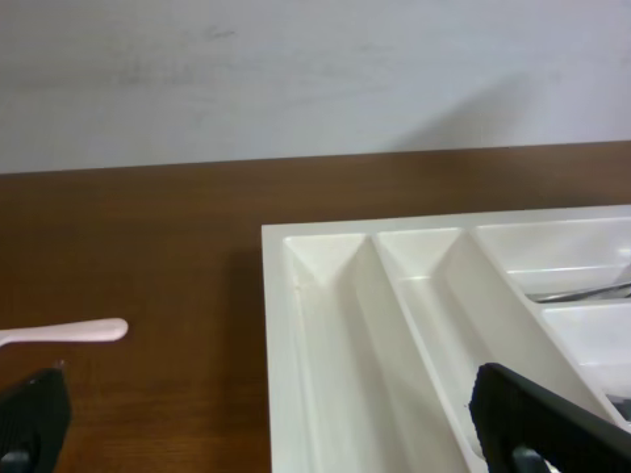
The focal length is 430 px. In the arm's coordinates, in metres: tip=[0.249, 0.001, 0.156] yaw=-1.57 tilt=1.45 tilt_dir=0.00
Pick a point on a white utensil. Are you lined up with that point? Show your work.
White utensil: at (107, 329)
Going straight down, the gripper lands: below the image
Gap right in the image ≈ -0.139 m
Gap up in the image ≈ 0.185 m
Image right, in the arm's axes = (cos(yaw), sin(yaw)) = (cos(-1.57), sin(-1.57)) = (0.001, -1.000)
Image up, in the arm's axes = (-sin(yaw), cos(yaw)) = (1.000, 0.001)
Move = gap right × image right + gap up × image up = -0.139 × (0.001, -1.000) + 0.185 × (1.000, 0.001) = (0.185, 0.139) m
Target = tip + move = (0.249, 0.001) + (0.185, 0.139) = (0.434, 0.140) m
Length of the move = √(0.185² + 0.139²) = 0.231 m
Lined up (within 0.02 m)? 0.231 ≥ 0.02, so no
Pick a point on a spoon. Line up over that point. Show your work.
Spoon: at (611, 288)
Going straight down, the gripper lands: below the image
Gap right in the image ≈ 0.282 m
Gap up in the image ≈ 0.217 m
Image right, in the arm's axes = (cos(yaw), sin(yaw)) = (cos(-1.57), sin(-1.57)) = (0.001, -1.000)
Image up, in the arm's axes = (-sin(yaw), cos(yaw)) = (1.000, 0.001)
Move = gap right × image right + gap up × image up = 0.282 × (0.001, -1.000) + 0.217 × (1.000, 0.001) = (0.217, -0.282) m
Target = tip + move = (0.249, 0.001) + (0.217, -0.282) = (0.466, -0.281) m
Length of the move = √(0.217² + (-0.282)²) = 0.356 m
Already lined up (within 0.02 m)? 0.356 ≥ 0.02, so no
